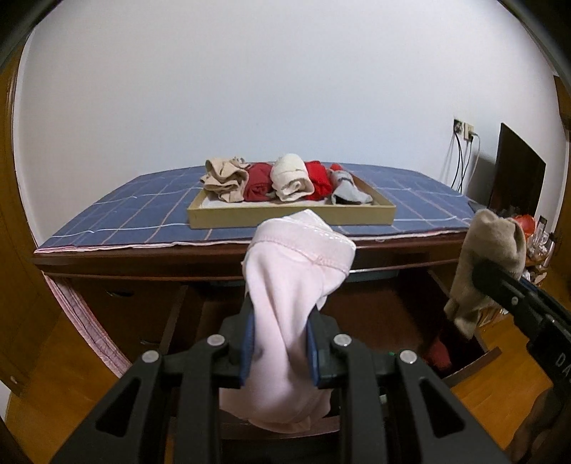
Estimate the camera's range to the surface at 398,102.
Answer: 604 millimeters
Depth to the surface at 391,178, please.
Answer: 558 millimeters
Tell which is farther away: the surface at 228,318 or the surface at 359,306.
Answer: The surface at 359,306
Depth-wise, the surface at 129,150 or the surface at 122,195: which comes first?
Answer: The surface at 122,195
